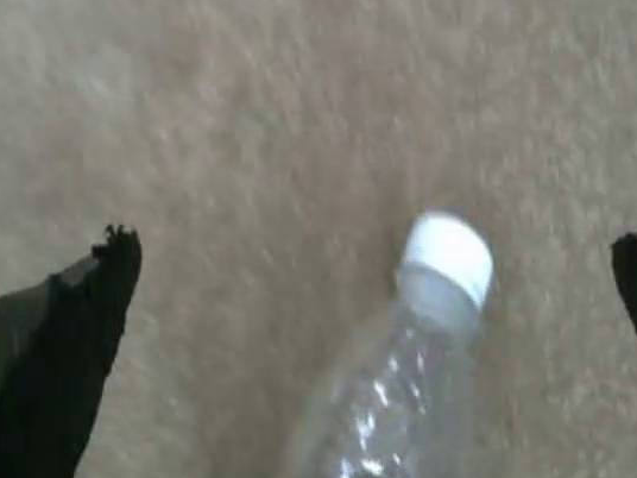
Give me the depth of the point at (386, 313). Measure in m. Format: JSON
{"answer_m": 0.213}
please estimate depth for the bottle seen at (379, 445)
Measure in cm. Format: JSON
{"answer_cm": 18.7}
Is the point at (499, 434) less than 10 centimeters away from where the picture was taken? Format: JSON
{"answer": false}
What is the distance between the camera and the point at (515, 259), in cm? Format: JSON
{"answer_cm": 25.1}
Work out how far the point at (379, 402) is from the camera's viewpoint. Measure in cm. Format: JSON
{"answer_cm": 19.5}
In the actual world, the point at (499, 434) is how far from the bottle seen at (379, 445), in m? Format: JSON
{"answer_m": 0.073}
